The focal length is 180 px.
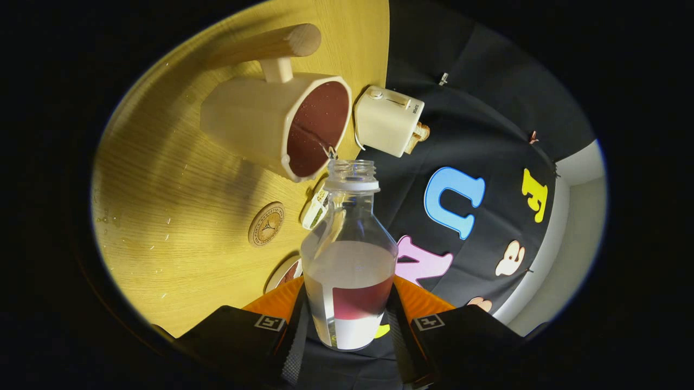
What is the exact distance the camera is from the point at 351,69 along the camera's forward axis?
0.275 metres

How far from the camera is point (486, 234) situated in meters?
0.667

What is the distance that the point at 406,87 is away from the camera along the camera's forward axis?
2.388 feet

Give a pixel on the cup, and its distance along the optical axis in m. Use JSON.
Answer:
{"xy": [282, 122], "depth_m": 0.068}

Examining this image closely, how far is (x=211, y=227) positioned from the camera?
0.524 ft

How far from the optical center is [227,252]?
0.639 feet

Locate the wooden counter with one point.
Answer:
(162, 206)

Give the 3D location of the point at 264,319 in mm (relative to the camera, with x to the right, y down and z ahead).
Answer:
(-44, 68, 62)

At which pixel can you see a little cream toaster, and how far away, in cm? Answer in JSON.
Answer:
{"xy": [387, 120], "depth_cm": 36.3}

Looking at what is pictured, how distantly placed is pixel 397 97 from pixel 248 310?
0.490 metres

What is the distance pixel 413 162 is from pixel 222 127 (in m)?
0.743

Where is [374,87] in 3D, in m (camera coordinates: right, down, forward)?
(0.060, -0.336, 0.361)

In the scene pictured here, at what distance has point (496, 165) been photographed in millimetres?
687

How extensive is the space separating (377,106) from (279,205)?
0.322m

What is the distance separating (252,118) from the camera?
0.239 ft

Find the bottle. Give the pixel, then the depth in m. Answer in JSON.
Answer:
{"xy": [349, 254], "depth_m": 0.090}

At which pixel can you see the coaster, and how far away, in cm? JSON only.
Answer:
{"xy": [267, 224], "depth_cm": 26.6}

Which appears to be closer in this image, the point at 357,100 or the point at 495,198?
the point at 357,100

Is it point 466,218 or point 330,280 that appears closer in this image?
point 330,280

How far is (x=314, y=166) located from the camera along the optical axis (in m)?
0.130

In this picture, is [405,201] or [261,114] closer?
[261,114]

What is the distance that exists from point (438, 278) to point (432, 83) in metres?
1.156
